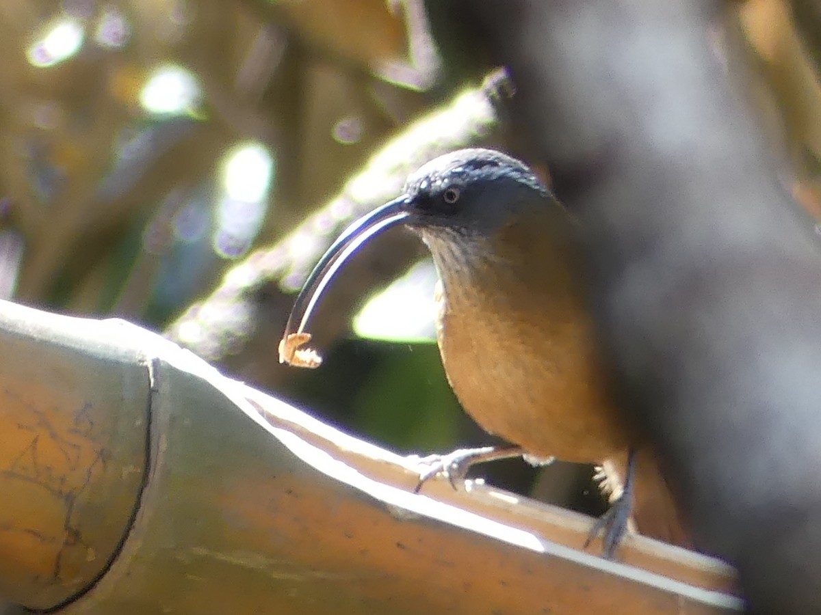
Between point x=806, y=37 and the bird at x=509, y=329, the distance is 12.4 cm.
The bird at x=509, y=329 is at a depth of 42.9 cm.
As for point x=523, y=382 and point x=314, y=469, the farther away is point x=523, y=382.
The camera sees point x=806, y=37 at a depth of 47.3 cm.
